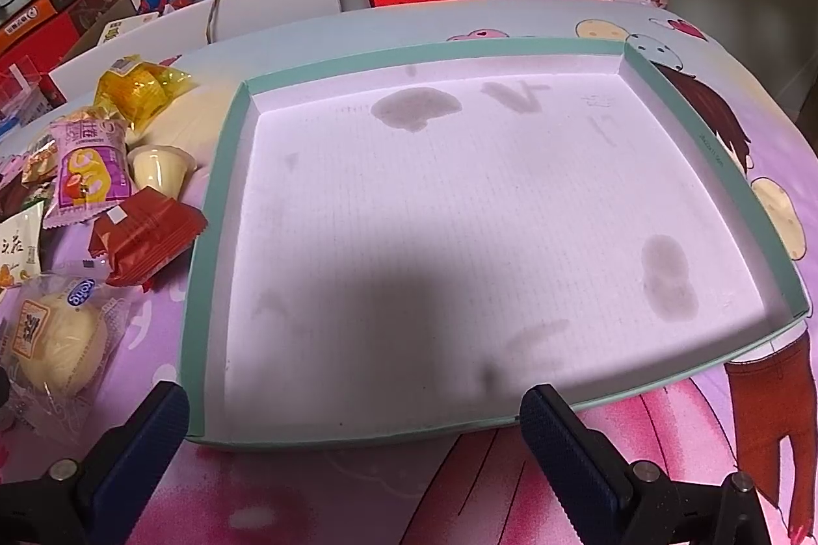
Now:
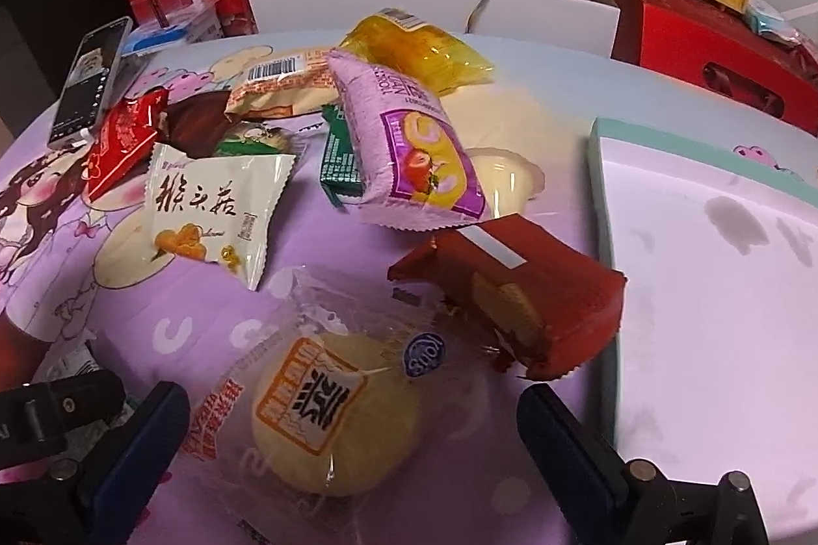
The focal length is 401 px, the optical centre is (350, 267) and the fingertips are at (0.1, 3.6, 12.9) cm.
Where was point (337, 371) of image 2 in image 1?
[36, 311]
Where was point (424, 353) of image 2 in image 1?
[80, 290]
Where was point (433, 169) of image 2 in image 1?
[83, 182]
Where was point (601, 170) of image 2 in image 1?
[245, 123]
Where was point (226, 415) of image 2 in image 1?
[3, 354]
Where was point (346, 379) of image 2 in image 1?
[39, 314]
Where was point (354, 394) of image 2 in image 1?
[42, 321]
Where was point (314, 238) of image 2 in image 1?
[70, 247]
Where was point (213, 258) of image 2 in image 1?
[18, 281]
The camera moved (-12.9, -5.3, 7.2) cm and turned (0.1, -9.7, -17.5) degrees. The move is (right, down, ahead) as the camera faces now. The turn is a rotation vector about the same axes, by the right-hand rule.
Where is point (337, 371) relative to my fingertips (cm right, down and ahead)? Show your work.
Match in image 1: (36, 311)
Lens distortion: too large to triangulate
Depth by eye ≈ 11.3 cm
Right of the camera = (x - centre x) × depth / focal length = (337 - 350) × 11.3 / 401 = -0.4 cm
Down from the camera = (y - centre y) × depth / focal length = (371 - 267) × 11.3 / 401 = 2.9 cm
Offset = (right, down, depth) - fingertips = (-0.4, 2.9, 11.3) - (0.1, 3.6, 12.9) = (-0.5, -0.7, -1.6) cm
Between the fingers? maybe
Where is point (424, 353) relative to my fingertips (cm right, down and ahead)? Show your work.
Match in image 1: (80, 290)
Lens distortion: too large to triangulate
Depth by eye ≈ 12.3 cm
Right of the camera = (x - centre x) × depth / focal length = (424 - 350) × 12.3 / 401 = 2.3 cm
Down from the camera = (y - centre y) × depth / focal length = (353 - 267) × 12.3 / 401 = 2.6 cm
Offset = (right, down, depth) - fingertips = (2.3, 2.6, 12.3) - (0.1, 3.6, 12.9) = (2.2, -1.0, -0.6) cm
Between the fingers? maybe
